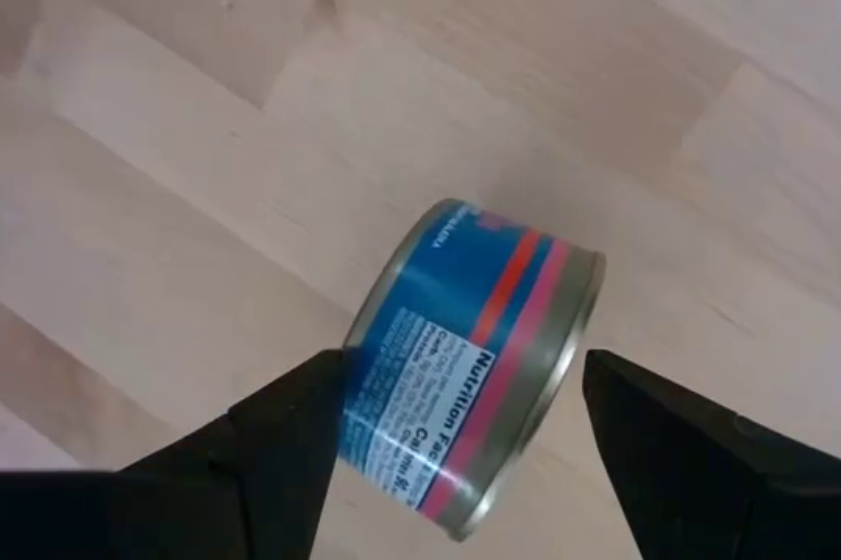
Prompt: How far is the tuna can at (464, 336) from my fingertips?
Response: My estimate: 0.010 meters.

